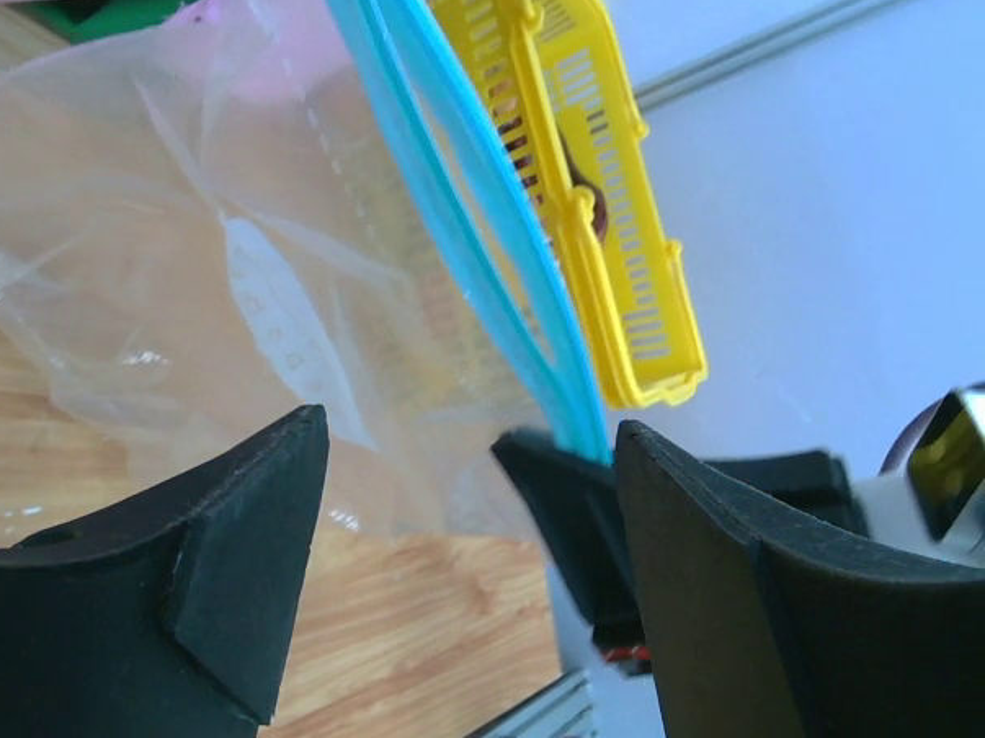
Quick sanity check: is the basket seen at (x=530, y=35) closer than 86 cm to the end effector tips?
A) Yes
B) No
A)
